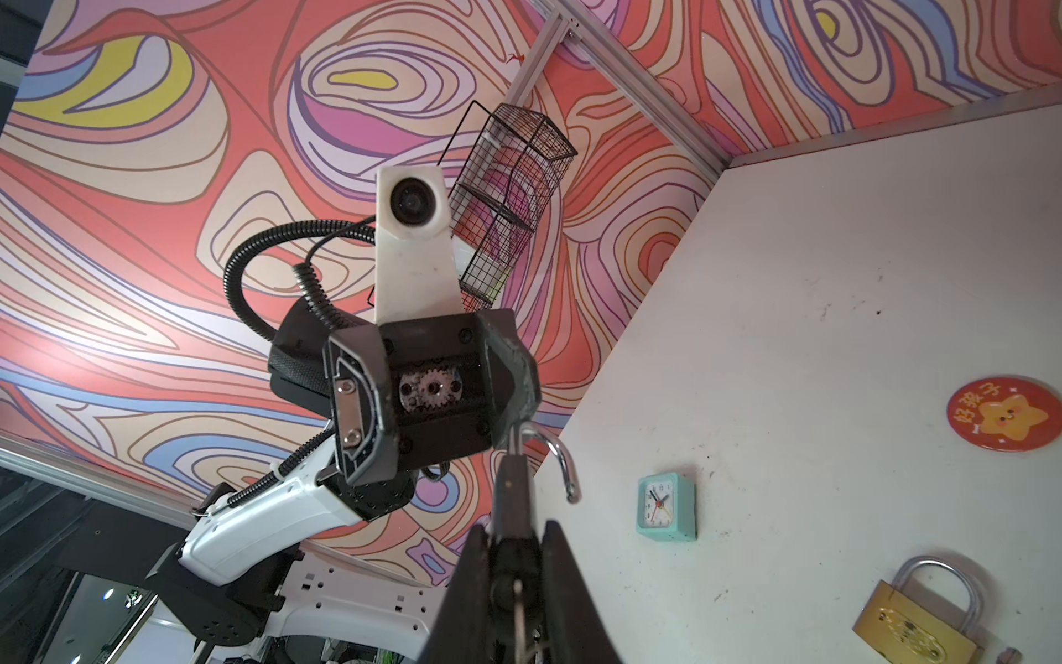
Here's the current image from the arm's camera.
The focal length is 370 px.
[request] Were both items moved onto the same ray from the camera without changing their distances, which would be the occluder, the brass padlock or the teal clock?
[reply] the brass padlock
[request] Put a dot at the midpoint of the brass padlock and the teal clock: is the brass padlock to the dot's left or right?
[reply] right
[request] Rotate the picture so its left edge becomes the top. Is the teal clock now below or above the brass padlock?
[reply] above
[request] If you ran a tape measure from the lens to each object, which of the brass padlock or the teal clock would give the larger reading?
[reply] the teal clock
